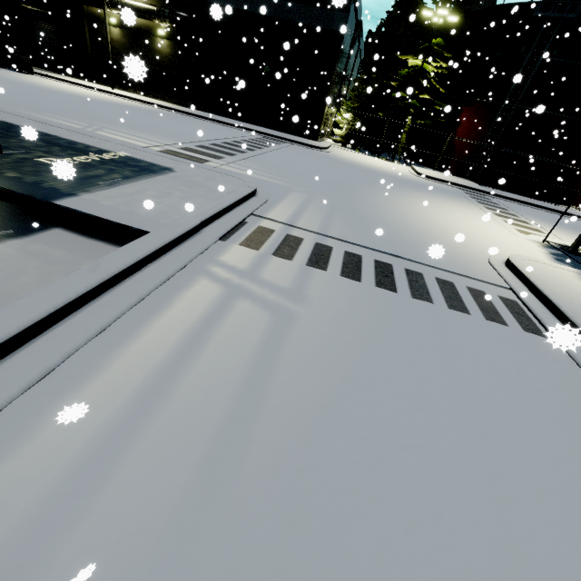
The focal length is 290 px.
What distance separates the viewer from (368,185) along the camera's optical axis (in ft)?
47.0

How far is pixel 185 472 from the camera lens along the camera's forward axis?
2.25 meters

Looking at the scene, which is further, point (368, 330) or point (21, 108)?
point (21, 108)

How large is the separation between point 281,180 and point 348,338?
29.2 ft

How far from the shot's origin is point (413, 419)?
3113 millimetres

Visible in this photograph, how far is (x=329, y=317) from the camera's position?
4348mm

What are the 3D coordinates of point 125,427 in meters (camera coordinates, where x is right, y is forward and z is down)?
(-1.37, 2.42, 1.14)

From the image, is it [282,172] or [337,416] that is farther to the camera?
[282,172]

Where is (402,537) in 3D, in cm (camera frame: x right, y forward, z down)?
(85, 219, 187)

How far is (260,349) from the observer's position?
350cm

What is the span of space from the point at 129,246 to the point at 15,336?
1902 mm

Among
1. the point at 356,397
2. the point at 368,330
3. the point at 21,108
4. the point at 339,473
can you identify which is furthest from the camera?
the point at 21,108

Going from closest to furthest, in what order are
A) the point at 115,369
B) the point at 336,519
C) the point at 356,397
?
1. the point at 336,519
2. the point at 115,369
3. the point at 356,397

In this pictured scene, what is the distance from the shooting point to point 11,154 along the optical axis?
21.5 feet

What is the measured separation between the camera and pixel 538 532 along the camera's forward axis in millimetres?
2426

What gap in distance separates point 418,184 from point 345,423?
19.1 metres

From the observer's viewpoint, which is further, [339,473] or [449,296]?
[449,296]

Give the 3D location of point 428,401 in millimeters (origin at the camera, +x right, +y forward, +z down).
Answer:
(1603, 3387, 1296)

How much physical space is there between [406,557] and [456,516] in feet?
2.02

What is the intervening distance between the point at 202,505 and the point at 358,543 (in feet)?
3.78

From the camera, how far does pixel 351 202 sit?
35.0ft

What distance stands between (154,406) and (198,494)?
864mm

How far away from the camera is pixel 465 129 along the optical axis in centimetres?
2600
